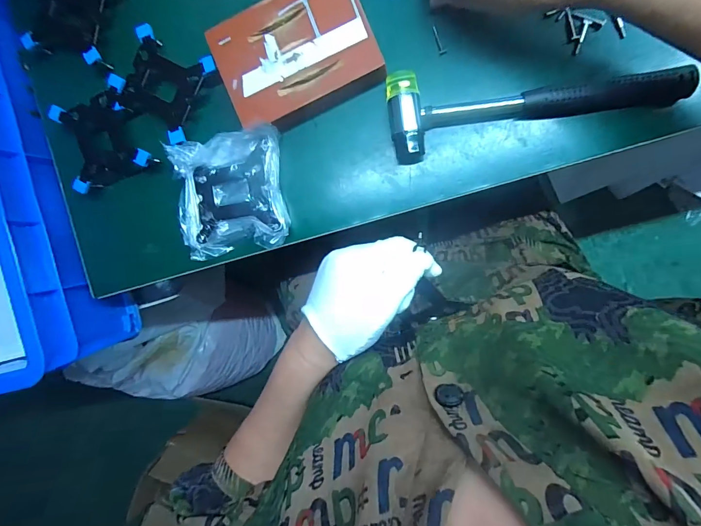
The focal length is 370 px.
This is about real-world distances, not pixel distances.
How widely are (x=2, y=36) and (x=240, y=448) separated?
0.515m

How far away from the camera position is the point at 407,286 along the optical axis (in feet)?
0.944

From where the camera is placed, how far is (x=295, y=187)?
1.207ft

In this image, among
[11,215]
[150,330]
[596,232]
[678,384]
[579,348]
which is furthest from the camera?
[596,232]

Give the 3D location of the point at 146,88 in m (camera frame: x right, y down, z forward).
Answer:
(-0.199, -0.171, 0.353)

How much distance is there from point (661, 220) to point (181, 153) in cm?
119.6

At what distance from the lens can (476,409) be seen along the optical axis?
21.2 centimetres

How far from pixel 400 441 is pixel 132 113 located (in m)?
0.384

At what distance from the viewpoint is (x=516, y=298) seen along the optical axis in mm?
265

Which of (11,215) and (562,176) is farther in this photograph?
(562,176)

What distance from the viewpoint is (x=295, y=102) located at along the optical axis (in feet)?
1.066

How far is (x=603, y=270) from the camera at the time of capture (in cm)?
104.5

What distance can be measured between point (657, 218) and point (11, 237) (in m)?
1.333

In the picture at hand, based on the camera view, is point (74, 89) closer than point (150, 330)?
Yes

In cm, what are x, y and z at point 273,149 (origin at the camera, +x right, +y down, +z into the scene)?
(-7.4, -10.9, 34.8)

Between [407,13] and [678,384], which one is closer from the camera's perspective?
[678,384]

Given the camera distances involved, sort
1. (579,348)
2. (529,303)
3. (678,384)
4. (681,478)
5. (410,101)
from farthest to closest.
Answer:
(410,101)
(529,303)
(579,348)
(678,384)
(681,478)

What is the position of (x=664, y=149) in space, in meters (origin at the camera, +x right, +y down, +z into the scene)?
(0.582, -0.211, 0.678)

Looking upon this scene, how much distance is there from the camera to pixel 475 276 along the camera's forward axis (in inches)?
14.54

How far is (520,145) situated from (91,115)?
0.417m

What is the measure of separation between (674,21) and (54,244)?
564 millimetres

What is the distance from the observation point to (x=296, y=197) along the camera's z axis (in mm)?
370

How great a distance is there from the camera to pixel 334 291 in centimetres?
29.5
